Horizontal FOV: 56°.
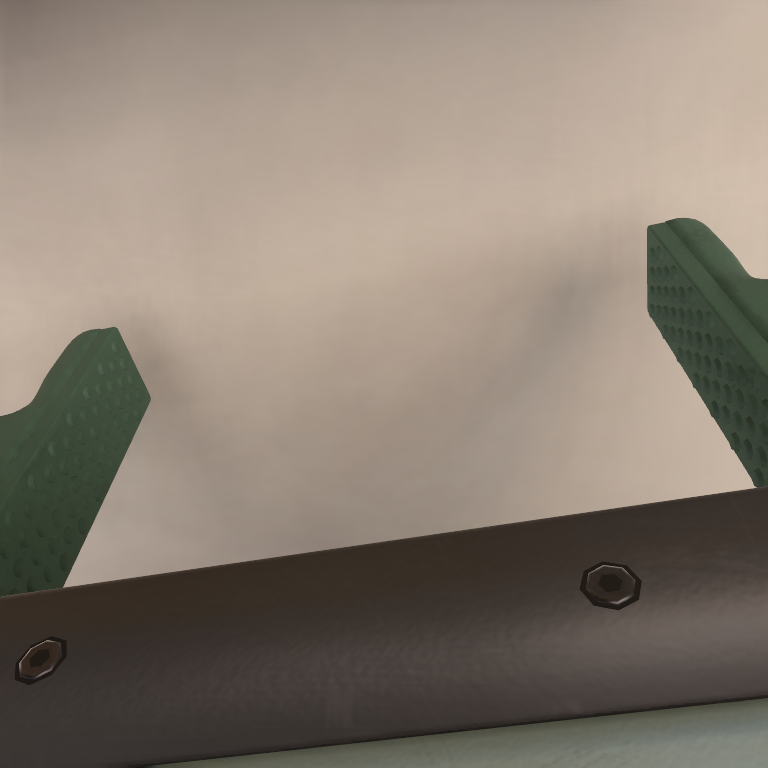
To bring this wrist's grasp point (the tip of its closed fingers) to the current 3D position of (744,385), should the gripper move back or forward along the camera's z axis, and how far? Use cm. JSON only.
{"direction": "back", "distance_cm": 4.9}

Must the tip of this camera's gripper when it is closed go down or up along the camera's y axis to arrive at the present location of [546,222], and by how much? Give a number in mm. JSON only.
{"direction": "up", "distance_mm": 23}

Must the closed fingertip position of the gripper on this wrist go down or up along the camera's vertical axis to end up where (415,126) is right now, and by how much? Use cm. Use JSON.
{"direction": "up", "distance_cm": 4.1}

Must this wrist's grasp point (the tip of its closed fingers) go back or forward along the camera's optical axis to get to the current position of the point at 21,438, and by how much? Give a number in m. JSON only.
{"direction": "back", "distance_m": 0.031}

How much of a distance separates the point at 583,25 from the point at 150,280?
110 millimetres

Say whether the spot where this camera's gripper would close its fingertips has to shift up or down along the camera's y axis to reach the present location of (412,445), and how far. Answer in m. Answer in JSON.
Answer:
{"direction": "down", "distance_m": 0.031}

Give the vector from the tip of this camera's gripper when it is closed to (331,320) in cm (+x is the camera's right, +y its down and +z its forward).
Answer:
(-1.2, -0.2, 2.6)

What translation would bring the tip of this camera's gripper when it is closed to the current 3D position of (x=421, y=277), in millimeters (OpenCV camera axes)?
(10, -12, 19)

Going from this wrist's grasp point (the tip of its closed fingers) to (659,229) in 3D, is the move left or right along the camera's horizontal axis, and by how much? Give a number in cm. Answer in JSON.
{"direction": "right", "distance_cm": 5.4}

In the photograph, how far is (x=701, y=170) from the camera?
15.6 cm

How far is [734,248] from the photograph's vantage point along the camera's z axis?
0.17 metres

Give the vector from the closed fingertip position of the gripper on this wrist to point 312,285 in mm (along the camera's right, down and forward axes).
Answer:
(-16, -10, 21)

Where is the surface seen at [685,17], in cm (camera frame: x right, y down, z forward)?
(5.9, -7.2, 14.0)

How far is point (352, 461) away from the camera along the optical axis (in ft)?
0.67

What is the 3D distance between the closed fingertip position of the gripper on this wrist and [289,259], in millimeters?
31

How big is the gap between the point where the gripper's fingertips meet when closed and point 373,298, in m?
0.02

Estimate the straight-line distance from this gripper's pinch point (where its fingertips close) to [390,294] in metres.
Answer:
0.02

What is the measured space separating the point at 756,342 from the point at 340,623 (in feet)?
0.25

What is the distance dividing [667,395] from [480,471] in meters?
0.06

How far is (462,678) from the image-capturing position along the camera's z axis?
0.05 metres
